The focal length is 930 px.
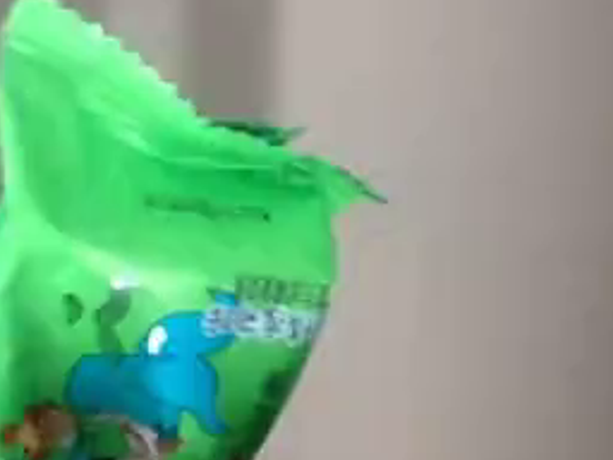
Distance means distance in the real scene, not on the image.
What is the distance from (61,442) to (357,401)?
326 mm

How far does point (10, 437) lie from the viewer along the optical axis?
126 mm

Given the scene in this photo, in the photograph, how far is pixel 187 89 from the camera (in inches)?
15.83

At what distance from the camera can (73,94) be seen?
0.13 meters

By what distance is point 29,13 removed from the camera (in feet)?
0.42

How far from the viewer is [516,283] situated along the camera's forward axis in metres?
0.42

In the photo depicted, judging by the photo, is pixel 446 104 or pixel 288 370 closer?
pixel 288 370

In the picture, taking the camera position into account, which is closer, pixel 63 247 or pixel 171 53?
pixel 63 247

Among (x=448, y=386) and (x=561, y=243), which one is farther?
(x=448, y=386)

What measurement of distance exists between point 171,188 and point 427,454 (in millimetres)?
350

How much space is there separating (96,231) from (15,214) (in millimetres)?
11

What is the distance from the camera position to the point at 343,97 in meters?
0.40

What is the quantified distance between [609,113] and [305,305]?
0.963 ft

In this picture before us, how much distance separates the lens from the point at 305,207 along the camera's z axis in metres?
0.13

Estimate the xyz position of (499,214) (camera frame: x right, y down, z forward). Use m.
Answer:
(0.083, -0.007, 0.406)

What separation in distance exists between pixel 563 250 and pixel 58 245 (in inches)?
12.63

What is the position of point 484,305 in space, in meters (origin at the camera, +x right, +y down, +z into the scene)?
(0.079, 0.033, 0.422)

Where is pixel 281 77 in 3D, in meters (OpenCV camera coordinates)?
(-0.011, -0.065, 0.396)

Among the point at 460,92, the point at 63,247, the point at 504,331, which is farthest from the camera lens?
the point at 504,331

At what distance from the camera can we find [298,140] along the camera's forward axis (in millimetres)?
404

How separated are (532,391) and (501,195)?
0.10 meters

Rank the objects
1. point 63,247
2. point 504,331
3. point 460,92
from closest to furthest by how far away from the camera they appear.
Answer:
1. point 63,247
2. point 460,92
3. point 504,331

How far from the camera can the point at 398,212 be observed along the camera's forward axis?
411 millimetres
